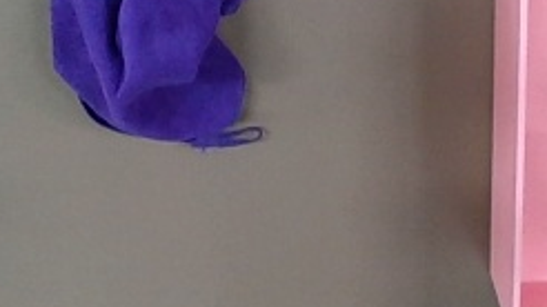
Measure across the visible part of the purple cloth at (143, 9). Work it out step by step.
Physical size ≈ 10.7 cm
Opposite edges: (51, 4), (229, 15)
Apparent size = √((229 − 51)² + (15 − 4)²) = 178 px
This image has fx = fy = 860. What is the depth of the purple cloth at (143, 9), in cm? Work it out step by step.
Depth = focal length × physical size ÷ apparent size = 860 × 10.7 ÷ 178 = 51.7 cm
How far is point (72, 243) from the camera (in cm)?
60.9
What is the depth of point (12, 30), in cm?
56.9
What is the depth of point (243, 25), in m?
0.57
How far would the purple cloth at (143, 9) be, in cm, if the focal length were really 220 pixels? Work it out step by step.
Depth = focal length × physical size ÷ apparent size = 220 × 10.7 ÷ 178 = 13.2 cm
